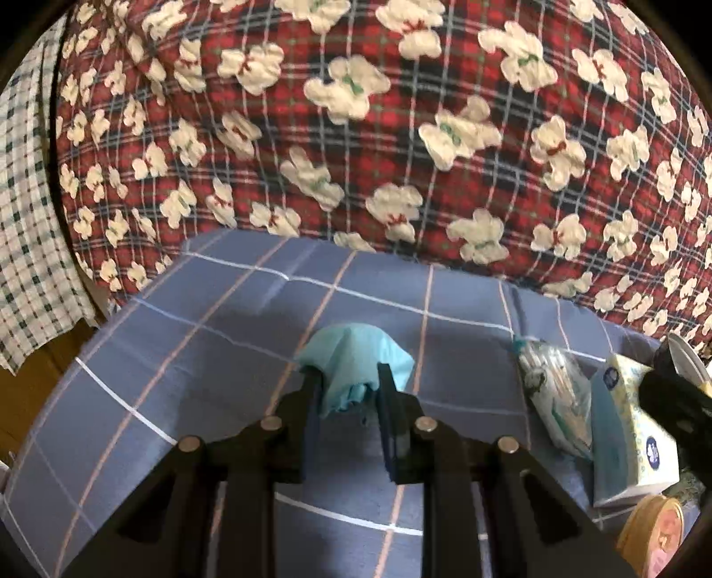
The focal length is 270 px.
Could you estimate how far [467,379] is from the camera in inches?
7.52

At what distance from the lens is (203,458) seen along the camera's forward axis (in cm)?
6.2

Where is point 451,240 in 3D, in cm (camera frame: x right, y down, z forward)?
(11.4, -7.0, 27.8)

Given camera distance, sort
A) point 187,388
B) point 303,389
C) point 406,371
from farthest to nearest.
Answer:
point 187,388 > point 406,371 > point 303,389

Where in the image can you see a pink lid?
(654, 534)

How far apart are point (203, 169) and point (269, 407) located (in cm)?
32.7

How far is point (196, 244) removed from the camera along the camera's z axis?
31.3 cm

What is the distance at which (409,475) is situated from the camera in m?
0.066

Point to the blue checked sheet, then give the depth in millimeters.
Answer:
(223,320), 215 millimeters

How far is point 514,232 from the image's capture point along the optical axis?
0.247 m

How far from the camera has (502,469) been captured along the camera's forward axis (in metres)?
0.056

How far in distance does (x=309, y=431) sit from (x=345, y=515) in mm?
80

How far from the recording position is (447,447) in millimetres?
67

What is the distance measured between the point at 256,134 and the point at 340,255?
0.563 ft

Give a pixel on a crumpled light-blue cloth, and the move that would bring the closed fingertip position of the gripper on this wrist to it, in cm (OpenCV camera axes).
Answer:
(354,369), offset (0.3, -0.9, -2.4)

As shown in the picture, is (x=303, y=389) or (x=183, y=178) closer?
(x=303, y=389)

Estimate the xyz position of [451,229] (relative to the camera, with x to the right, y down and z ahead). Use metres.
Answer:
(0.111, -0.080, 0.268)

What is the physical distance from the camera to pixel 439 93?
0.571ft

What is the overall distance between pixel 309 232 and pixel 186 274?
162 millimetres

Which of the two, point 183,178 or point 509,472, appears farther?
point 183,178
